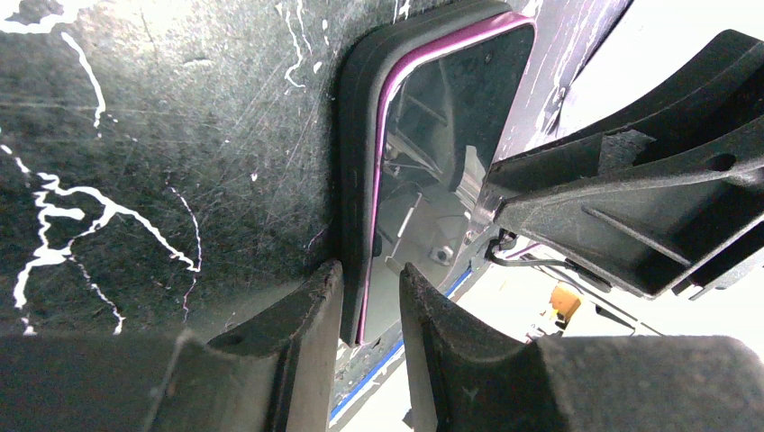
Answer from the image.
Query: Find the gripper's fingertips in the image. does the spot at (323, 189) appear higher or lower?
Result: Higher.
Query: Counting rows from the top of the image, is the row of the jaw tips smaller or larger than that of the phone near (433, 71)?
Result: Larger.
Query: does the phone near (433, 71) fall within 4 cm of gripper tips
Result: No.
